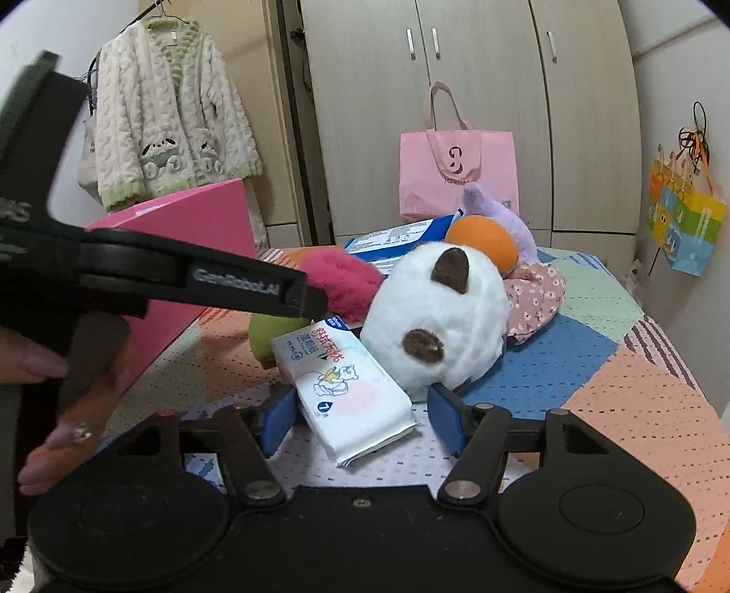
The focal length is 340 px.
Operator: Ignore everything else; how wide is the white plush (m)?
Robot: 0.074 m.
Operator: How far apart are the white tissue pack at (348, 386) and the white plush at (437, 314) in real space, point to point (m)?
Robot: 0.051 m.
